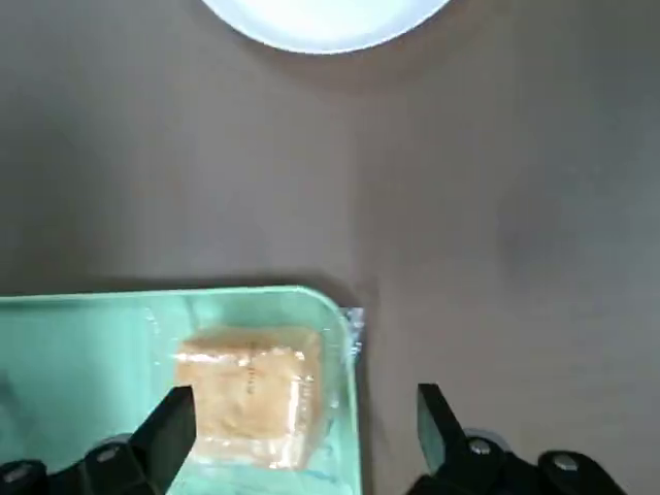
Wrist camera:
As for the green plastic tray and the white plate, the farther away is the green plastic tray.
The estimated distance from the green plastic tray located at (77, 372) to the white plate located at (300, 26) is 27.0cm.
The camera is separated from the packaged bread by 21.3cm.
